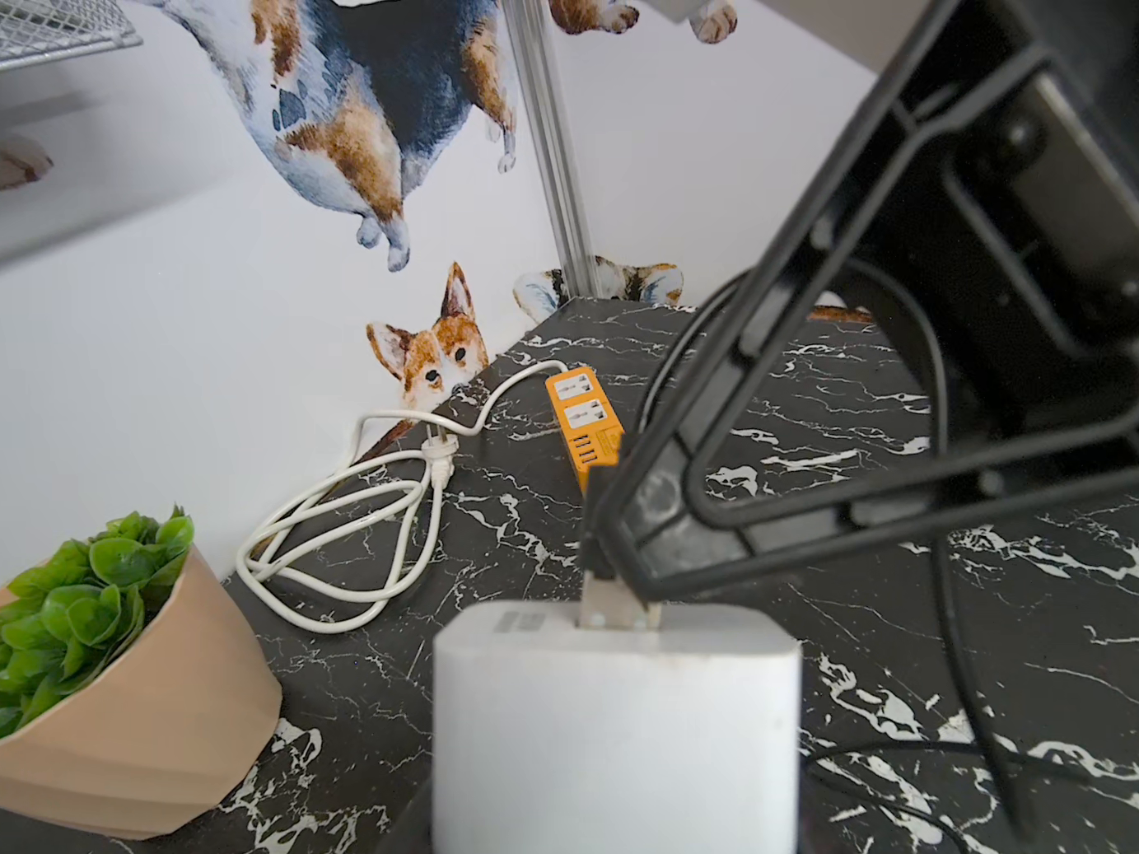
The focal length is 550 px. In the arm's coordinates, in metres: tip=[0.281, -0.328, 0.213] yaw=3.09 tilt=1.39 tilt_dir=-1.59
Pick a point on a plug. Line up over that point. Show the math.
Plug: pixel (606, 602)
Spot straight below the gripper: (615, 794)
Gap right in the image ≈ 0.006 m
Gap up in the image ≈ 0.007 m
Image right, in the arm's axes = (cos(yaw), sin(yaw)) = (cos(3.09), sin(3.09)) = (-0.999, 0.052)
Image up, in the arm's axes = (-sin(yaw), cos(yaw)) = (-0.052, -0.999)
Move = gap right · image right + gap up · image up = 0.006 · (-0.999, 0.052) + 0.007 · (-0.052, -0.999) = (-0.006, -0.007) m
Goal = tip + move = (0.281, -0.328) + (-0.006, -0.007) = (0.275, -0.335) m
Length of the move = √((-0.006)² + (-0.007)²) = 0.009 m
Lined up before the move (within 0.02 m)? 0.009 < 0.02, so yes
